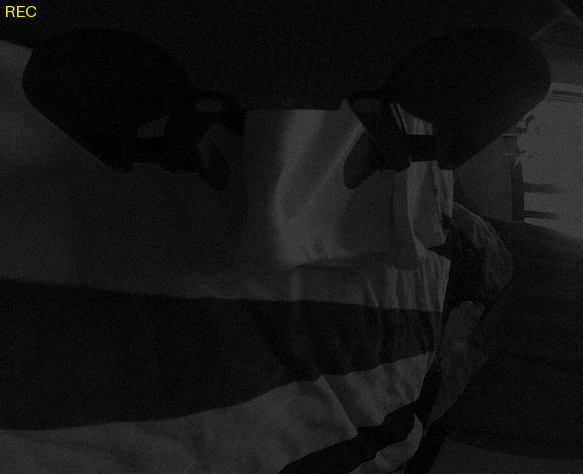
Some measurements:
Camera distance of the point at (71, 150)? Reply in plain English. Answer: 4.1 inches from the camera.
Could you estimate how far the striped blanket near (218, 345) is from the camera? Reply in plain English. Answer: Depth: 7.0 inches.
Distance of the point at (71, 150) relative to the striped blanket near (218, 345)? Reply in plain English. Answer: I get 6.2 inches.
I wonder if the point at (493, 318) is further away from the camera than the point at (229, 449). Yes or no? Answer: Yes.
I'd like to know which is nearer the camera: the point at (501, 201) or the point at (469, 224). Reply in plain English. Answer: It's the point at (469, 224).
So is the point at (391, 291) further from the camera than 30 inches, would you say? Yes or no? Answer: No.
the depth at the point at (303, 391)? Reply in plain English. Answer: About 9.7 inches.
